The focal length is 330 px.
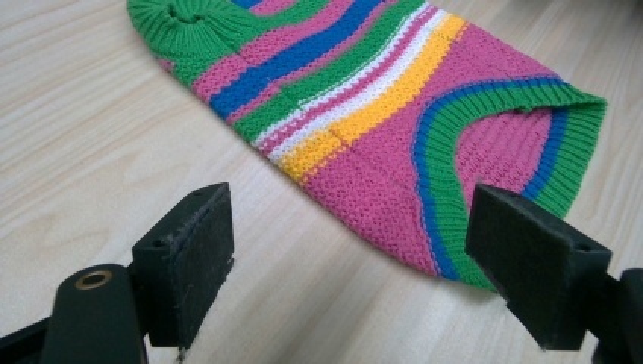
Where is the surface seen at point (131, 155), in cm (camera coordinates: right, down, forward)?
(-8.8, -1.2, 15.2)

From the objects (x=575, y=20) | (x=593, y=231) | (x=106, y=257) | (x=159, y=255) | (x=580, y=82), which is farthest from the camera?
(x=575, y=20)

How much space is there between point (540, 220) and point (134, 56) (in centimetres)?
20.1

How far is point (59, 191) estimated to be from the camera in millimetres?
140

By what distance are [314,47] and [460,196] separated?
0.114 meters

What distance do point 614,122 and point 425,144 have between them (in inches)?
5.31

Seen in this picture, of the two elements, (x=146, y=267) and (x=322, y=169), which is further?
(x=322, y=169)

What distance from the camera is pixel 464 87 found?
0.624ft

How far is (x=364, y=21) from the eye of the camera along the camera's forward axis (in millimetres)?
205

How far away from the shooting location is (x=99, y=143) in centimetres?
15.3

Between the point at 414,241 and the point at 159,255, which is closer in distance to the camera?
the point at 159,255

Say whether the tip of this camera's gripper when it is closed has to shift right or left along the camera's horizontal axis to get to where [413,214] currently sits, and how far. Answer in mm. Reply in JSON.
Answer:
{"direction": "right", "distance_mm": 32}

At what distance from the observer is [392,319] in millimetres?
133

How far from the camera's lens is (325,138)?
0.160m

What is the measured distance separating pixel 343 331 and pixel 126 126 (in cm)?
13.7

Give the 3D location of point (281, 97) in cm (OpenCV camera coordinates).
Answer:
(-2.1, -4.4, 17.0)

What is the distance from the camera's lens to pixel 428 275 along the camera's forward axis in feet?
0.472

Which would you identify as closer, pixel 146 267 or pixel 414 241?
pixel 146 267

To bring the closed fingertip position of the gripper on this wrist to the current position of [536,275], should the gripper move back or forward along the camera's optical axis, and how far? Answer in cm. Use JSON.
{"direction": "back", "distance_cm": 4.2}

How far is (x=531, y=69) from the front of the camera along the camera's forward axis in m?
0.201

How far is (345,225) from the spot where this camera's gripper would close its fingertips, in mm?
38

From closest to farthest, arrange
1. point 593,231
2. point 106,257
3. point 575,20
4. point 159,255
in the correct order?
point 159,255
point 106,257
point 593,231
point 575,20

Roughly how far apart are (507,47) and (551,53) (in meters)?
0.043

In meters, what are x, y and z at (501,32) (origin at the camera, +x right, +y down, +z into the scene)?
(0.126, -0.105, 0.230)

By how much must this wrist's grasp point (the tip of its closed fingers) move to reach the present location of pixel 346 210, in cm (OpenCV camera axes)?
(0.1, 0.5, 3.2)

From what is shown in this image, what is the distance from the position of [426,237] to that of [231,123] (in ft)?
0.350

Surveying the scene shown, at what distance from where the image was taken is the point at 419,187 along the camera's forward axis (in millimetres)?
154
